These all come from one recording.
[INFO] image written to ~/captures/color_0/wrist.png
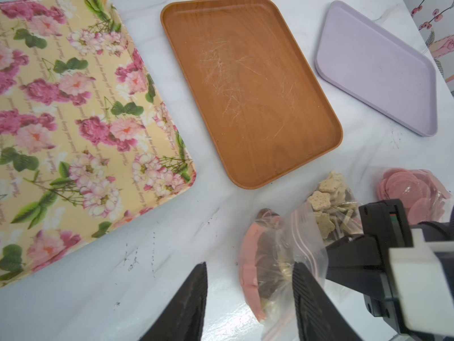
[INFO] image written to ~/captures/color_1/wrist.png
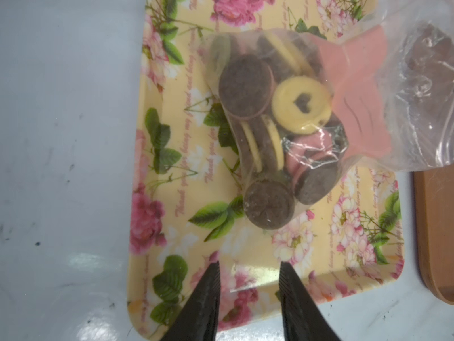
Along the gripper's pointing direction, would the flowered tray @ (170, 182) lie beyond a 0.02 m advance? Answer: yes
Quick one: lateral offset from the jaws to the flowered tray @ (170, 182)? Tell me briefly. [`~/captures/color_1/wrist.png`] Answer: 0.049 m left, approximately.
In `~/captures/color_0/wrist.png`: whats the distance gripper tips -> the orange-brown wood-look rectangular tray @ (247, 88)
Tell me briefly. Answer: 0.272 m.
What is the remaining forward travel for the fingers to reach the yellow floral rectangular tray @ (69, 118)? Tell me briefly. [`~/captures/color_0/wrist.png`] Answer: 0.163 m from the fingertips.
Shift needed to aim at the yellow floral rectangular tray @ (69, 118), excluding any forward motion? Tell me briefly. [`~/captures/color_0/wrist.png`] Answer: Translate 0.215 m left and 0.033 m up.
